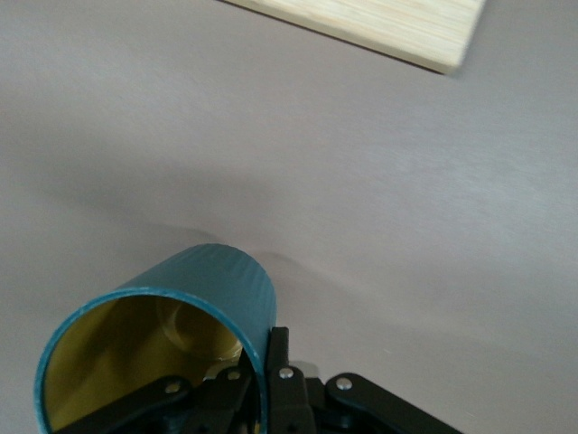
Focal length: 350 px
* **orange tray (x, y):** No orange tray in view.
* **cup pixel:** <212, 289>
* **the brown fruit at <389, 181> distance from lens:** Not in the image.
